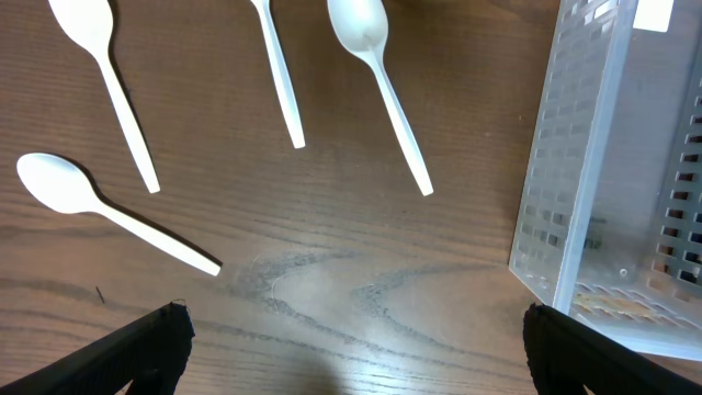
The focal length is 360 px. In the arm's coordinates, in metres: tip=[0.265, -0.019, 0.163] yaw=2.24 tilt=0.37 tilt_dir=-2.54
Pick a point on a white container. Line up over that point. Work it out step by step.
White container: at (606, 258)
Where the gripper would land: (346, 222)
Gap right in the picture ≈ 0.200 m
Gap up in the picture ≈ -0.027 m
Picture right, in the arm's axes = (cos(yaw), sin(yaw)) = (cos(2.24), sin(2.24)) = (-0.620, 0.784)
Picture up, in the arm's axes = (-sin(yaw), cos(yaw)) = (-0.784, -0.620)
Move = gap right × picture right + gap up × picture up = 0.200 × (-0.620, 0.784) + (-0.027) × (-0.784, -0.620) = (-0.103, 0.174) m
Target = tip + move = (0.265, -0.019) + (-0.103, 0.174) = (0.162, 0.155) m
Distance to move = √((-0.103)² + 0.174²) = 0.202 m
Lined up already (within 0.02 m)? 0.202 ≥ 0.02, so no
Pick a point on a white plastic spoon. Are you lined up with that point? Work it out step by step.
White plastic spoon: at (55, 179)
Where the gripper would land: (346, 222)
Gap right in the picture ≈ -0.218 m
Gap up in the picture ≈ 0.031 m
Picture right, in the arm's axes = (cos(yaw), sin(yaw)) = (cos(2.24), sin(2.24)) = (-0.620, 0.784)
Picture up, in the arm's axes = (-sin(yaw), cos(yaw)) = (-0.784, -0.620)
Move = gap right × picture right + gap up × picture up = -0.218 × (-0.620, 0.784) + 0.031 × (-0.784, -0.620) = (0.111, -0.190) m
Target = tip + move = (0.265, -0.019) + (0.111, -0.190) = (0.376, -0.209) m
Distance to move = √(0.111² + (-0.190)²) = 0.220 m
Lined up (within 0.02 m)? 0.220 ≥ 0.02, so no
